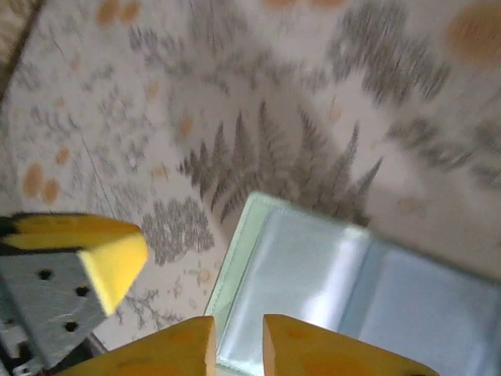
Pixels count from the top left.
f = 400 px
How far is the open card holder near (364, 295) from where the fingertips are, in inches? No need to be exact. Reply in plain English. From the end effector fingertips to the open card holder near (364, 295) it is 6 in.
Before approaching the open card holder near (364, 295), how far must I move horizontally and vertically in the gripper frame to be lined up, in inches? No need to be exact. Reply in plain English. To line the gripper up with the open card holder near (364, 295) in its own frame, it should move 3 in right and 3 in down.
